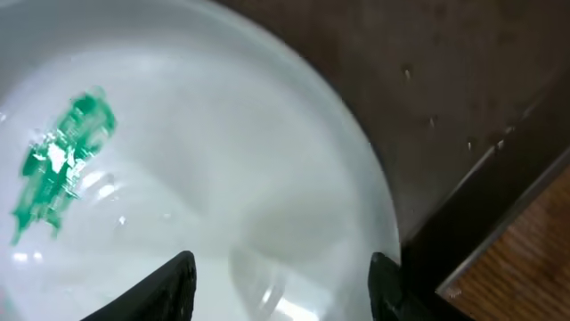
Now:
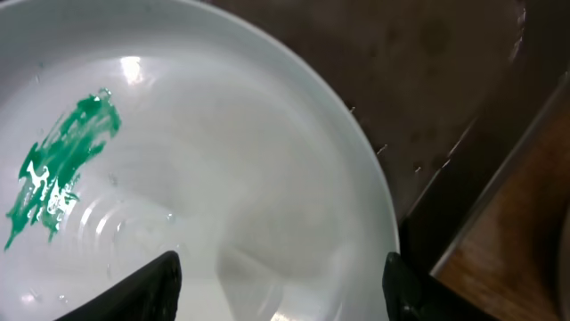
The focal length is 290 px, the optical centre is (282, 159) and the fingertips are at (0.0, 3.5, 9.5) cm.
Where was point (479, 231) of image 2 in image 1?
[524, 217]
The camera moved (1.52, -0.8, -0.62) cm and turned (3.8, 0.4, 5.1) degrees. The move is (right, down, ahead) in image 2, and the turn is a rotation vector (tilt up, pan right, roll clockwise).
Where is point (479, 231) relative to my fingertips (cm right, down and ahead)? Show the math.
Same point in image 1: (524, 217)
Lens distortion: small
With the camera's turn undone = (524, 217) rotated by (-3.8, -0.4, -5.1) degrees = (529, 215)
Shift in x = 529 - 479 = 50 px
Pixels from centre = 529 - 282 = 247 px
Depth = (focal length * move right - pixels from centre * move ahead) / shift = (290 * 1.52 - 247 * (-0.62)) / 50 = (440.8 - (-153.14)) / 50 = 593.94 / 50 = 11.9 cm
Right of the camera = (x - centre x) * depth / focal length = (479 - 282) * 11.9 / 290 = 8.1 cm
Down from the camera = (y - centre y) * depth / focal length = (231 - 159) * 11.9 / 290 = 3.0 cm
From the fingertips = (right, down, depth) - fingertips = (8.1, 3.0, 11.9) - (0.0, 3.5, 9.5) = (8.1, -0.5, 2.4) cm
Would closing now pinch that exact spot? no
